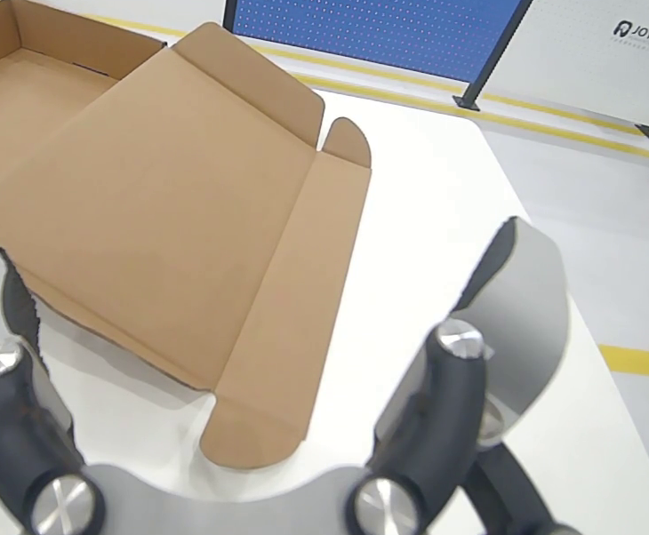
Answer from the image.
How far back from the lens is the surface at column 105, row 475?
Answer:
approx. 0.06 m
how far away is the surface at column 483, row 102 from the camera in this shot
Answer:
approx. 2.68 m
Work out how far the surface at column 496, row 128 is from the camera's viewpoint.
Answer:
approx. 2.51 m
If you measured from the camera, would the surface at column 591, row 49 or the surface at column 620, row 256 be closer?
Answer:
the surface at column 620, row 256
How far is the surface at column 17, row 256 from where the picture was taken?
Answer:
approx. 0.23 m
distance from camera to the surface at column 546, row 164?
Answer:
approx. 2.38 m
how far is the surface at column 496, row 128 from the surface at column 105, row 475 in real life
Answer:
approx. 2.76 m
